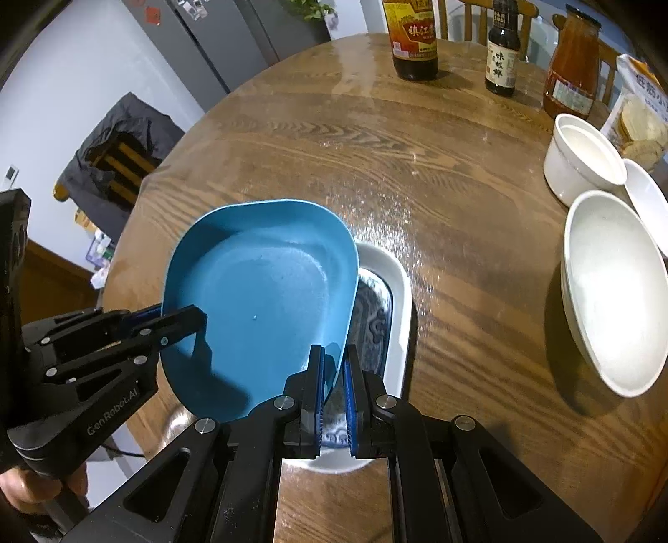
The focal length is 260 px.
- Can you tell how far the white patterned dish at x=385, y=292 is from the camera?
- The distance from the camera to the white patterned dish at x=385, y=292 is 0.164 metres.
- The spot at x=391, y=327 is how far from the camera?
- Looking through the camera, the spot at x=391, y=327 is about 0.157 metres away.
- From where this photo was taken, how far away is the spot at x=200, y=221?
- The spot at x=200, y=221 lies at roughly 0.147 metres from the camera.
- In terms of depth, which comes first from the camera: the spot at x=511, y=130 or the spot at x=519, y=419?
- The spot at x=511, y=130 and the spot at x=519, y=419 differ in depth, and the closer of them is the spot at x=519, y=419.
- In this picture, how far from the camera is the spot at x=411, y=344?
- In camera coordinates, the spot at x=411, y=344 has a depth of 0.161 metres.
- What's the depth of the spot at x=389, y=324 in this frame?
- From the look of it, the spot at x=389, y=324 is 0.159 metres from the camera.
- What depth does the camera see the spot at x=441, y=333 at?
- The z-distance from the camera to the spot at x=441, y=333 is 0.158 metres.
